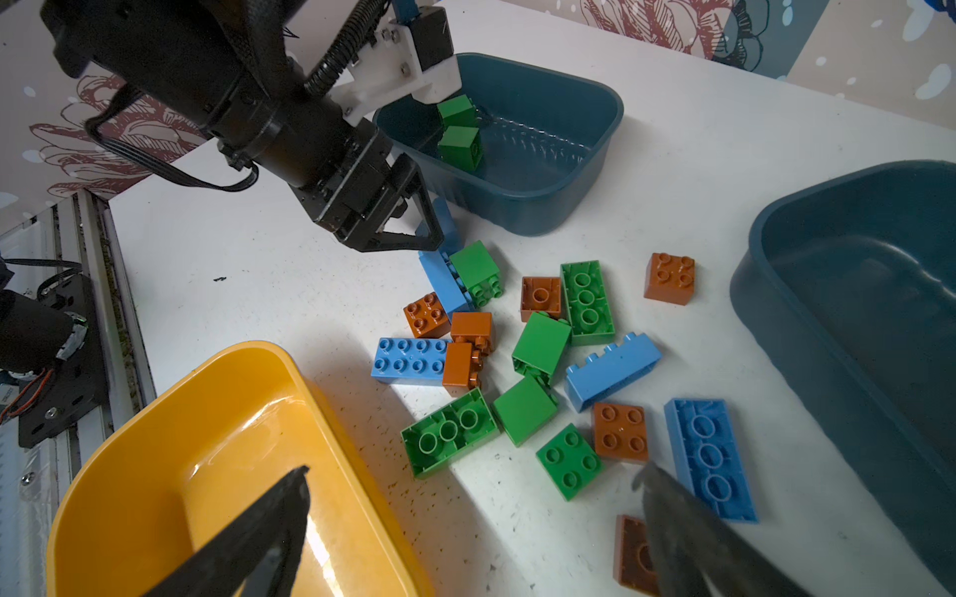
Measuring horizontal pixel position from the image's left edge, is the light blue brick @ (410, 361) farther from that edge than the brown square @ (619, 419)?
no
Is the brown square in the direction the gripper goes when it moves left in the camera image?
no
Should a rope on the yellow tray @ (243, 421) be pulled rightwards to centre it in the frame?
yes
